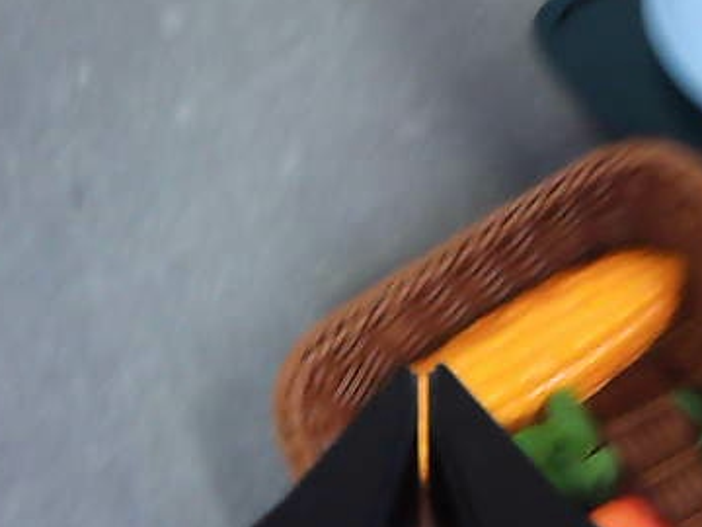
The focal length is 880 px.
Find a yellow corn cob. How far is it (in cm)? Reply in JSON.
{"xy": [572, 332], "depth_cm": 33.8}
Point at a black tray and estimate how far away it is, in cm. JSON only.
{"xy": [589, 30], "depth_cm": 45.8}
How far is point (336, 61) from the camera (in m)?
0.502
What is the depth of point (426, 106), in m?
0.470
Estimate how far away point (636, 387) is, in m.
0.366
